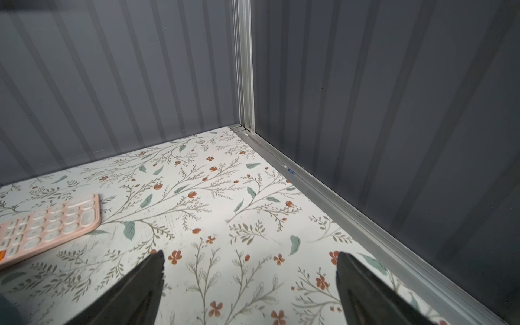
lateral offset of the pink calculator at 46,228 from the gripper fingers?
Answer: left 29.1 cm
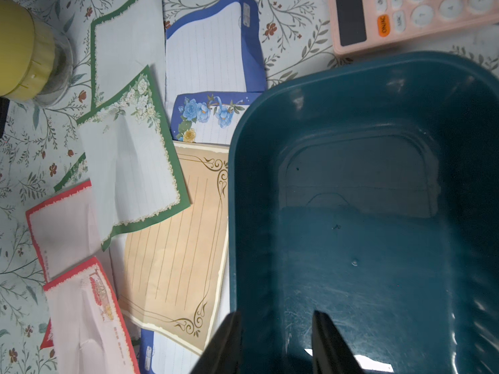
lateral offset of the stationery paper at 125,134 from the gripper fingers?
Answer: left 18.9 cm
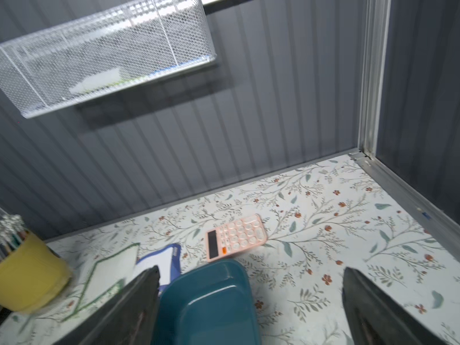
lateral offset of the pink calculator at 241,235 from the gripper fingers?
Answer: left 3.1 cm
